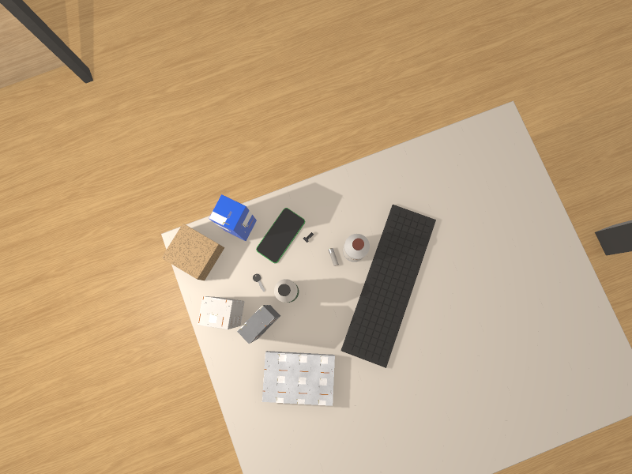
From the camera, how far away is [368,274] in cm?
126.6

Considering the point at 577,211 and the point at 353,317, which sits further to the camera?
the point at 577,211

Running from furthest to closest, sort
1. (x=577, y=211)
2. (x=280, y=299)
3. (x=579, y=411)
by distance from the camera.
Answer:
(x=577, y=211) > (x=579, y=411) > (x=280, y=299)

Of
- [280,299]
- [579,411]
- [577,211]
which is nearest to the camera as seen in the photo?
[280,299]

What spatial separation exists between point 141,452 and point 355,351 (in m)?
1.165

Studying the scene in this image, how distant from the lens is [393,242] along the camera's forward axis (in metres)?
1.275

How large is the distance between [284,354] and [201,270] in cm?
31.2

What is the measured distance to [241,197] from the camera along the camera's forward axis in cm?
199.8

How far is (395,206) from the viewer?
1293mm

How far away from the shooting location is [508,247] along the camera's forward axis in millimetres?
1288

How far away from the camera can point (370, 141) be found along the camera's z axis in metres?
2.031

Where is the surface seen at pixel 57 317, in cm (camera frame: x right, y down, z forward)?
(-109.5, 33.9, 192.8)

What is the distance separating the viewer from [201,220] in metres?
1.305

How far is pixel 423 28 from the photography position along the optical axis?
82.98 inches

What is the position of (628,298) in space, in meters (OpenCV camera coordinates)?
(1.319, 0.258, 1.923)

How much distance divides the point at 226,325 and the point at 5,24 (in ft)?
5.161

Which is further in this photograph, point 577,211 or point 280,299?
point 577,211

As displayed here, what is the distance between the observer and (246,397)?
4.048ft

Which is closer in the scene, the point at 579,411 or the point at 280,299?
the point at 280,299

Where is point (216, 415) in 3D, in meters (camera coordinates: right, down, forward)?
(-0.409, 0.730, 1.866)

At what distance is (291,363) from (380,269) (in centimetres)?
35.0

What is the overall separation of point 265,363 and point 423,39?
1.652 metres

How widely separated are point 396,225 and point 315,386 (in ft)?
1.609
